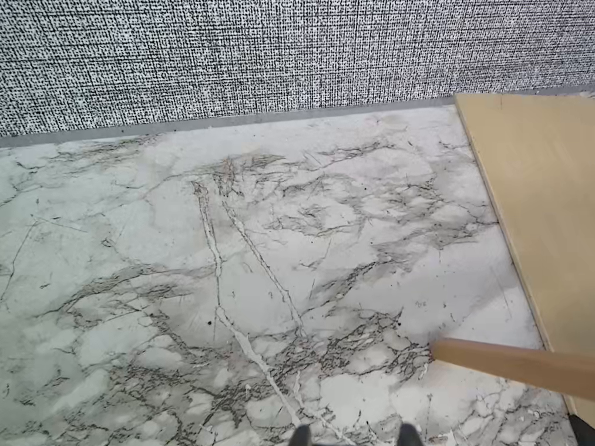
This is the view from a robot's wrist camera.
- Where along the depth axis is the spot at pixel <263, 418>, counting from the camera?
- ~30.3 cm
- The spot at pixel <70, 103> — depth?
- ~49.2 cm
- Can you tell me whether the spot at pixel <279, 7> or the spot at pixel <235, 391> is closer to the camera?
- The spot at pixel <235, 391>
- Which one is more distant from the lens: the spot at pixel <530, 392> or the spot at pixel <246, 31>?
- The spot at pixel <246, 31>
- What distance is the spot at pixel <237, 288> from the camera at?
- ~36.6 cm
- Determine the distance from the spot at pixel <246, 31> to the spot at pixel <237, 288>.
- ~28.3 cm
